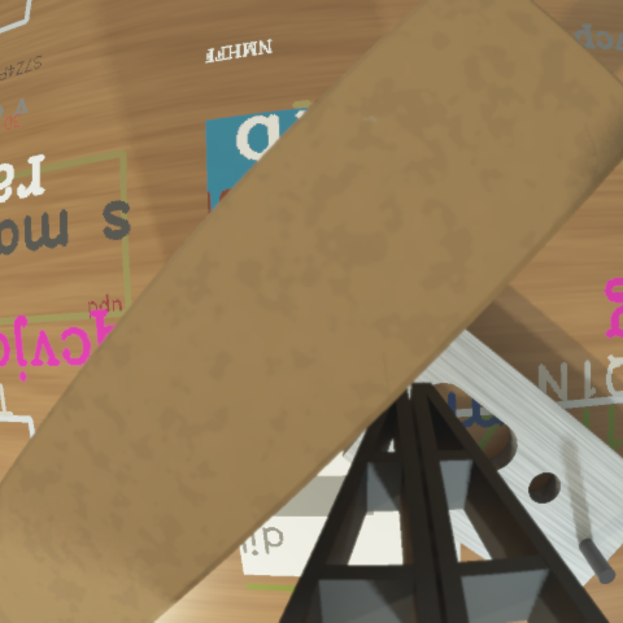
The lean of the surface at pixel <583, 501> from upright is 90 degrees.
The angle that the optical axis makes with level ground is 80 degrees.
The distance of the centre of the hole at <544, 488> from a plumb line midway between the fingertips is 0.09m.
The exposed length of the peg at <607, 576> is 0.03m.
